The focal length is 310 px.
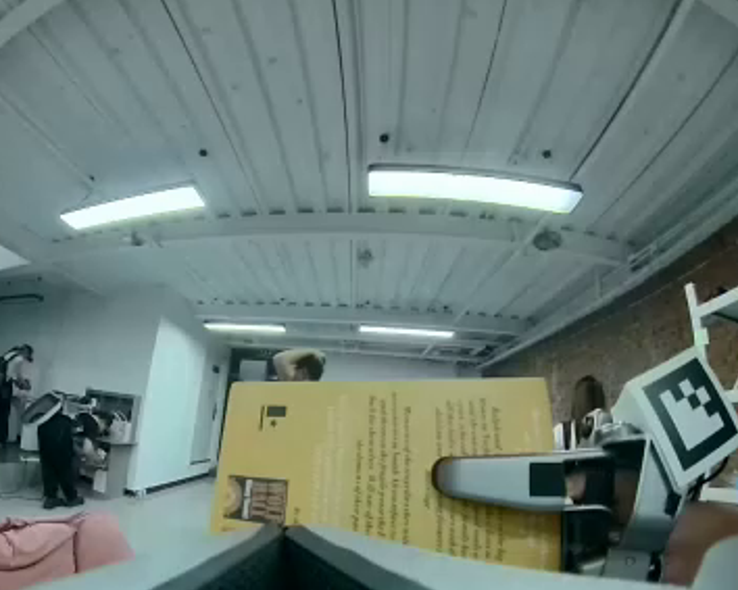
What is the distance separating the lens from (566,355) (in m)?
3.53

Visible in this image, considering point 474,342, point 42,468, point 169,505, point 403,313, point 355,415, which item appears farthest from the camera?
point 474,342

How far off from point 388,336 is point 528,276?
2.22m

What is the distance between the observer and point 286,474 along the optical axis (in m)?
0.18

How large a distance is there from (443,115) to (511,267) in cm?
193.4

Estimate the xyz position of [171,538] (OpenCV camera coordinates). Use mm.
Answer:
(-1645, 2110, 1833)

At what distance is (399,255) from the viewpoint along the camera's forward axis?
3.20 meters

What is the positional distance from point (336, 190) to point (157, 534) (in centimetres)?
331.8

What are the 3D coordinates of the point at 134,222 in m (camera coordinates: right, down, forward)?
(-2.073, -0.793, 2.428)

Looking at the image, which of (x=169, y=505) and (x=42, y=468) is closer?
(x=42, y=468)

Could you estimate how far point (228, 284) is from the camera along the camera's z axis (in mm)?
3814

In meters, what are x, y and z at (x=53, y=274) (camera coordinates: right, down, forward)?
(-4.151, -0.567, 2.994)

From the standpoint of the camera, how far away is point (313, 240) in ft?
9.76

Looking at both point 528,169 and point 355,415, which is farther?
point 528,169

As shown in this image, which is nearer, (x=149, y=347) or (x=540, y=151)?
(x=540, y=151)

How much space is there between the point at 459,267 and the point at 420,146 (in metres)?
1.60

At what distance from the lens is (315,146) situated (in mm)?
2000

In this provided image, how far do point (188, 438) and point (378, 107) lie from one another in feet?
15.32

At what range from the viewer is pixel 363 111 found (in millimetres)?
1779

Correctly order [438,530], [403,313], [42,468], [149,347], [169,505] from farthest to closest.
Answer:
[403,313] > [149,347] > [169,505] > [42,468] > [438,530]

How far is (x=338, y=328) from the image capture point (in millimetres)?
4941

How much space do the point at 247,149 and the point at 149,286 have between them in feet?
9.20

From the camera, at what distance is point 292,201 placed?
2.47 meters
